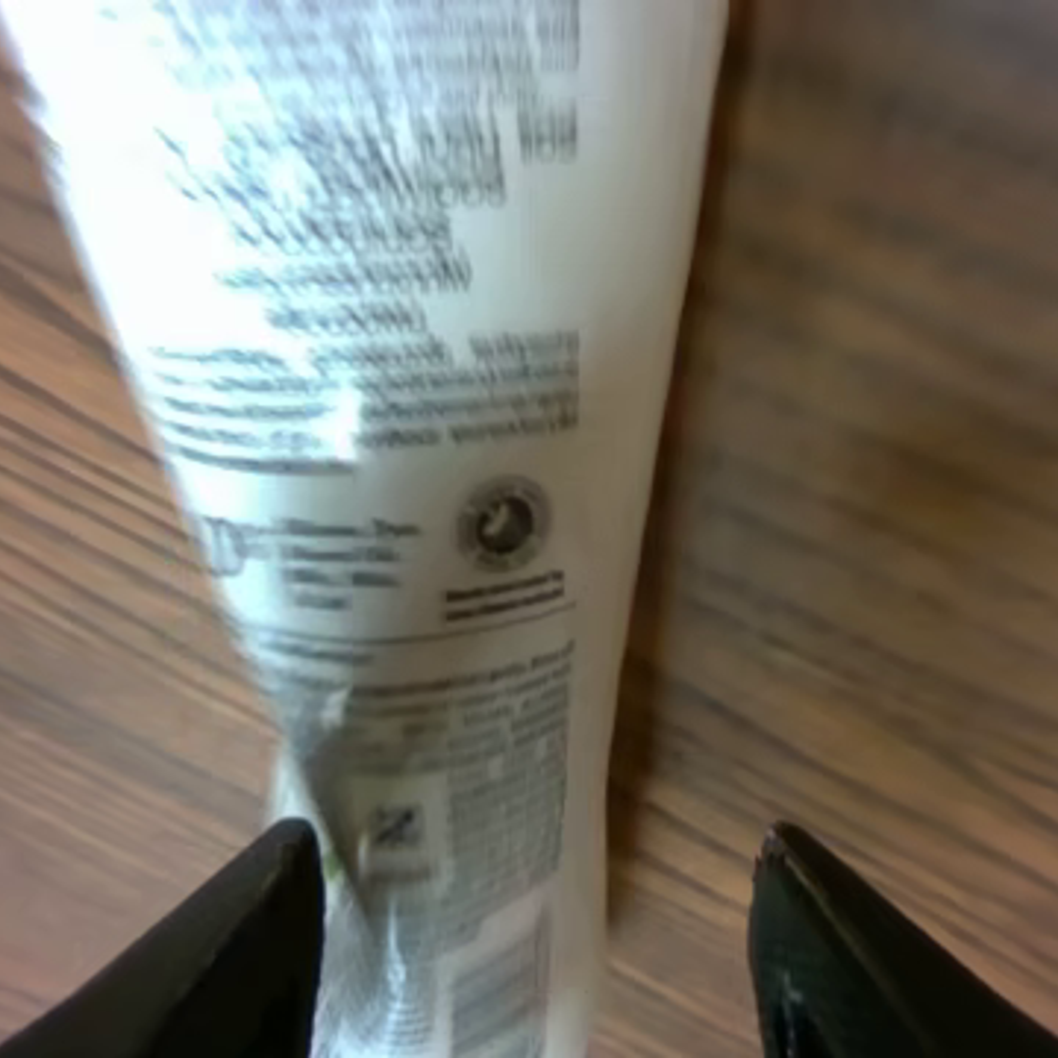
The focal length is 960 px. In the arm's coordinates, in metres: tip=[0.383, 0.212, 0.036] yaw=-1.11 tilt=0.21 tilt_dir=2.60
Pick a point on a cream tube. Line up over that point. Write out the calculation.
Cream tube: at (374, 177)
Going straight down, the gripper lands at: (560, 742)
Error right in the picture ≈ -0.014 m
Error up in the picture ≈ 0.064 m
Picture right, in the arm's axes = (cos(yaw), sin(yaw)) = (cos(-1.11), sin(-1.11)) = (0.445, -0.896)
Picture up, in the arm's axes = (-sin(yaw), cos(yaw)) = (0.896, 0.445)
Move = error right * picture right + error up * picture up = -0.014 * (0.445, -0.896) + 0.064 * (0.896, 0.445) = (0.051, 0.041) m
Target = tip + move = (0.383, 0.212) + (0.051, 0.041) = (0.434, 0.253) m
Distance to move = sqrt(0.051^2 + 0.041^2) = 0.065 m
Already lined up (within 0.02 m)? 0.065 >= 0.02, so no
